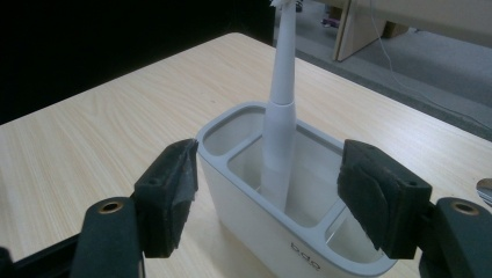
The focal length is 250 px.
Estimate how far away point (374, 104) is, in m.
0.390
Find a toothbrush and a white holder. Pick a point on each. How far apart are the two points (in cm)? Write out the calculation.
Toothbrush: at (279, 124), depth: about 16.6 cm
White holder: at (310, 241), depth: about 13.5 cm
Difference in the image plane: about 6.6 cm
Depth difference = 16.6 - 13.5 = 3.1 cm
Distance = sqrt(difference in the image plane^2 + depth difference^2) = sqrt(6.6^2 + 3.1^2) = 7.3 cm
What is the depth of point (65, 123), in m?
0.387
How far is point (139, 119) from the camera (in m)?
0.385
